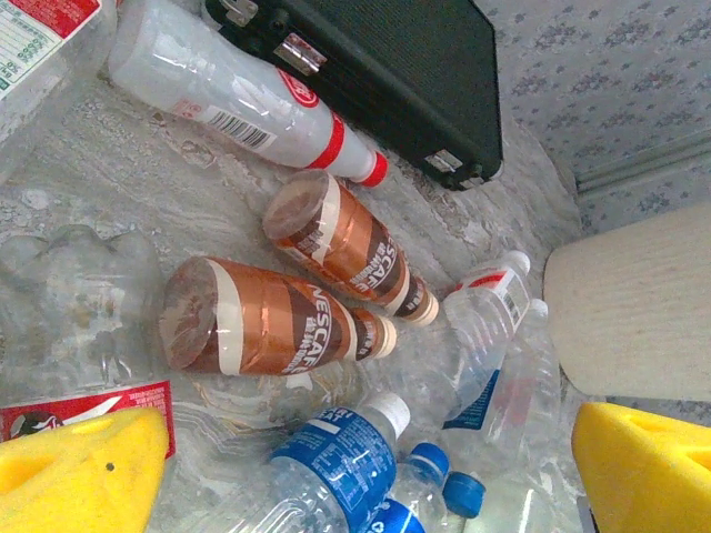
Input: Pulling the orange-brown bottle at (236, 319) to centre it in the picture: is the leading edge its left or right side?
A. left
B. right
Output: B
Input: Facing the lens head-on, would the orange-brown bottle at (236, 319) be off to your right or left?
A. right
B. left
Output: A
